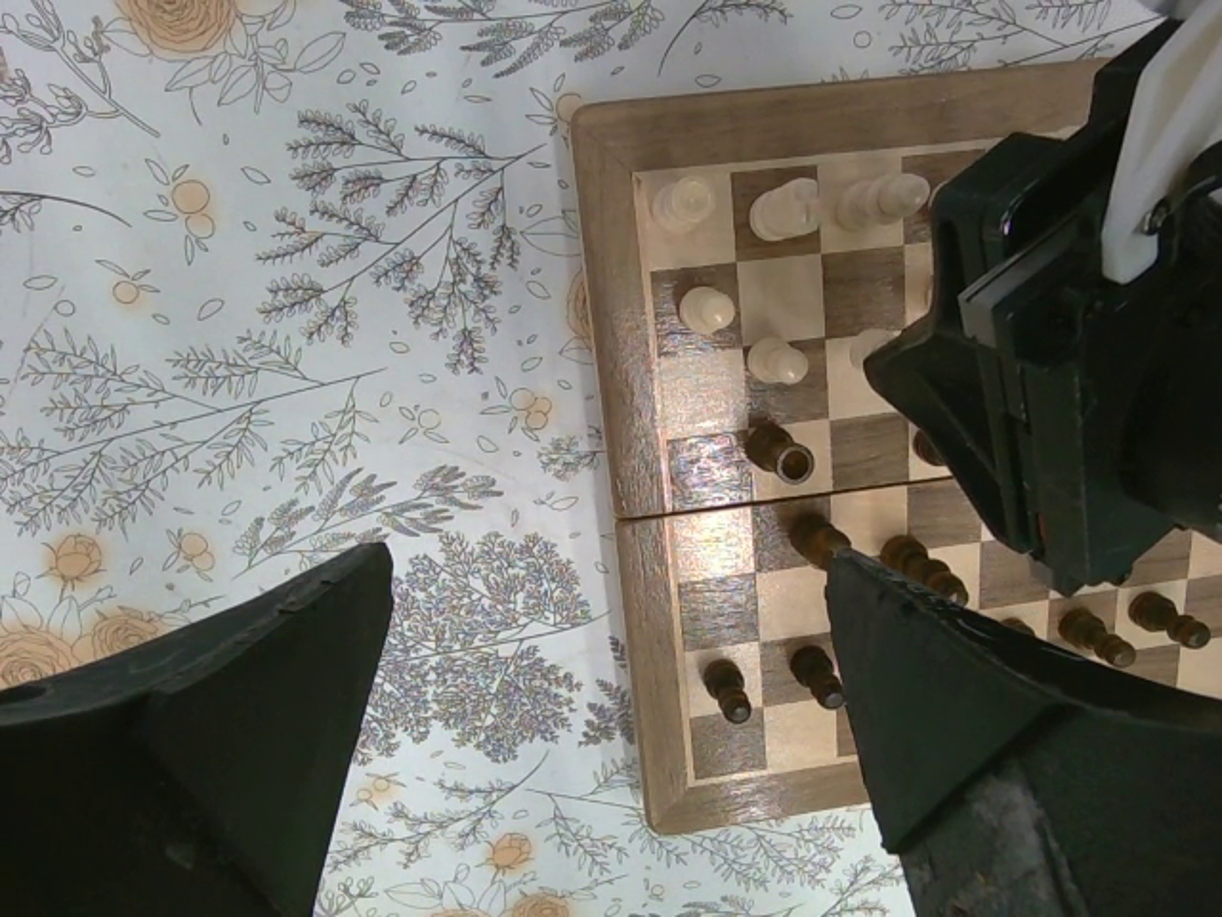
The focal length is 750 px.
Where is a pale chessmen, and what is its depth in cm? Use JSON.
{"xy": [783, 211], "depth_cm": 23.9}
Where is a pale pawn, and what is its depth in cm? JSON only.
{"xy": [778, 363], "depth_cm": 25.4}
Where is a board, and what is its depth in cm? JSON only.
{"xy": [718, 587], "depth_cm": 28.9}
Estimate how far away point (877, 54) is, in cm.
27.2
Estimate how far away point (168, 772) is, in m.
0.075
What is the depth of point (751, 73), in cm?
27.0
